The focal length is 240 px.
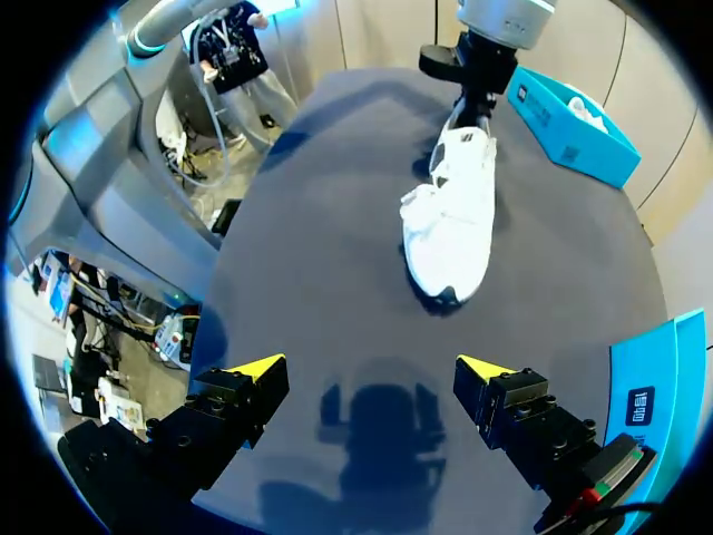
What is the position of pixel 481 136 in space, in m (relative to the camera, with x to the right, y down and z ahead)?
(0.132, -0.166, 0.225)

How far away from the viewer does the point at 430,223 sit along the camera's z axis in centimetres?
23.2

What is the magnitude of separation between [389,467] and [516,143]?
0.637 meters

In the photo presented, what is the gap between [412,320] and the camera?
265mm

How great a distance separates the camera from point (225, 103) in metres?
0.996

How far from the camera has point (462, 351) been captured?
245mm

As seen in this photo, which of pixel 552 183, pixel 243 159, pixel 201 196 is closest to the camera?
pixel 552 183

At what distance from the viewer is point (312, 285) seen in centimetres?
29.3

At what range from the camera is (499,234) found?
304mm

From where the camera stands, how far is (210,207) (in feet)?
4.884

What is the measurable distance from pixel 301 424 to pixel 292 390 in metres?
0.042

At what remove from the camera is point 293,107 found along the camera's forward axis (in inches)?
52.67

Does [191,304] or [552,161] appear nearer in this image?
[552,161]

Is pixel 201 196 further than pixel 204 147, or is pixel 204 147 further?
pixel 204 147

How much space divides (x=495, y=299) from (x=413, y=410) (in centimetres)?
16.7

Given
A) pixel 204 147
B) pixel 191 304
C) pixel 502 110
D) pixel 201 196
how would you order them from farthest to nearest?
pixel 204 147, pixel 201 196, pixel 191 304, pixel 502 110

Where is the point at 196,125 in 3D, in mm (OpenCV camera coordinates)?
(-2055, -1740, 1735)

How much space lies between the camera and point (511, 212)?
0.320 m

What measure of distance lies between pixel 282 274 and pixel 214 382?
0.248 m

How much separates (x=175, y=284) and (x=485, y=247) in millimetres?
766

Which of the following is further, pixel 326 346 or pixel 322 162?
pixel 322 162

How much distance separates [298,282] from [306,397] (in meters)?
0.146

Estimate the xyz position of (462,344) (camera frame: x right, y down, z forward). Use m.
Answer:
(0.104, 0.082, 0.248)
